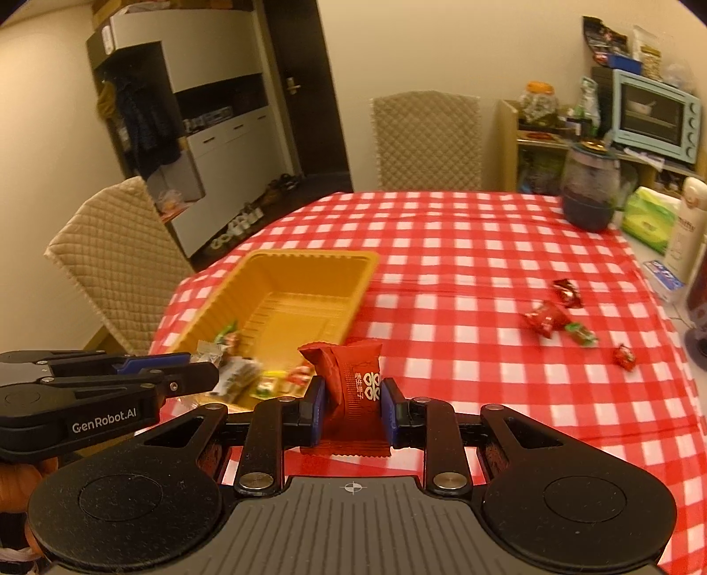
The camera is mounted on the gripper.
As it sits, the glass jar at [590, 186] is 16 centimeters tall.
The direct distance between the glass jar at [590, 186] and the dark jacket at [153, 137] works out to 238 centimeters.
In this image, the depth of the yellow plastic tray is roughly 50 centimeters.
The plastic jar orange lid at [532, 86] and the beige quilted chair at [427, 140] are 51 centimeters apart.
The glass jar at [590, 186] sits 47 centimeters from the camera.
